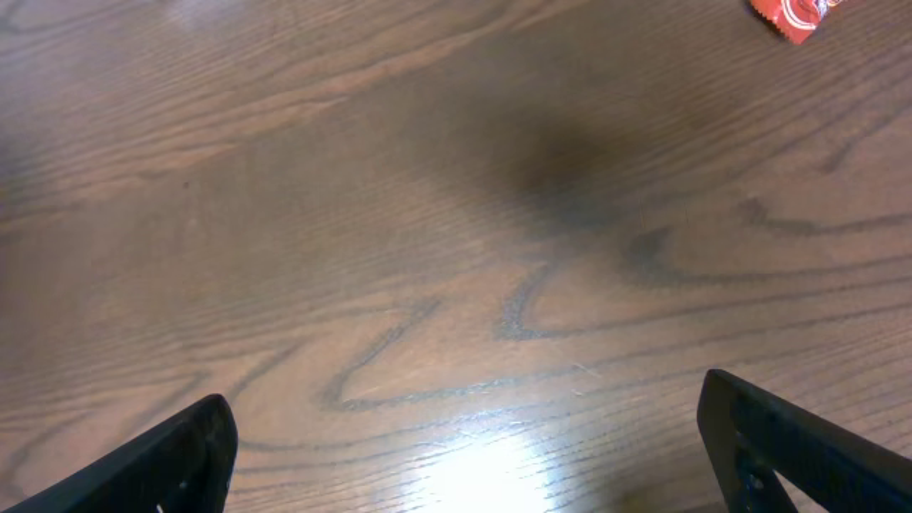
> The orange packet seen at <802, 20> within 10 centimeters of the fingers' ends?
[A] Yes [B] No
[B]
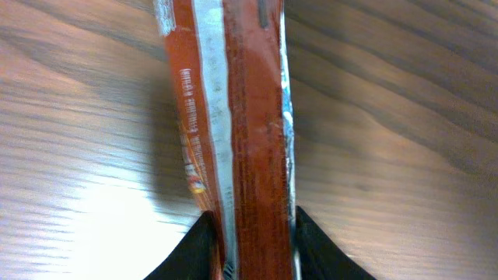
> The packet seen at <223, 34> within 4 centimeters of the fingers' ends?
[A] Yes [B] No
[B]
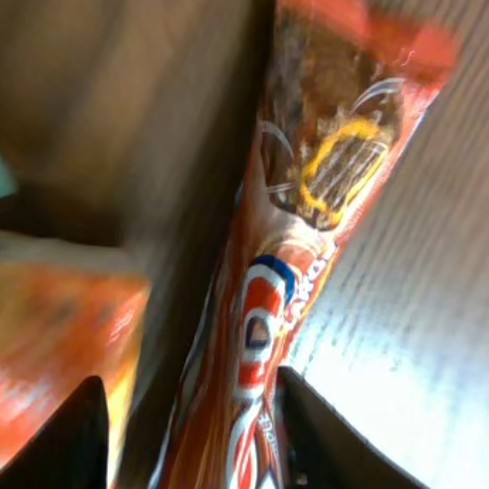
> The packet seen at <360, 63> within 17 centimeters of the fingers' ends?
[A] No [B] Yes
[B]
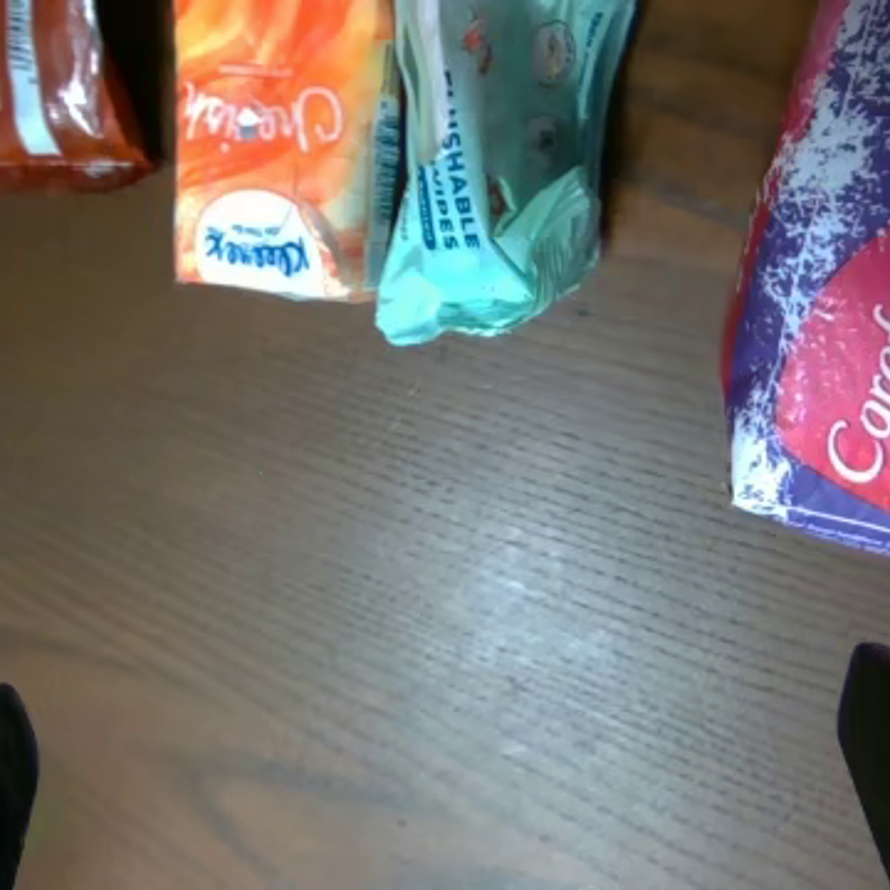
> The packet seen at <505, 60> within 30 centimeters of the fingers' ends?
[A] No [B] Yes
[B]
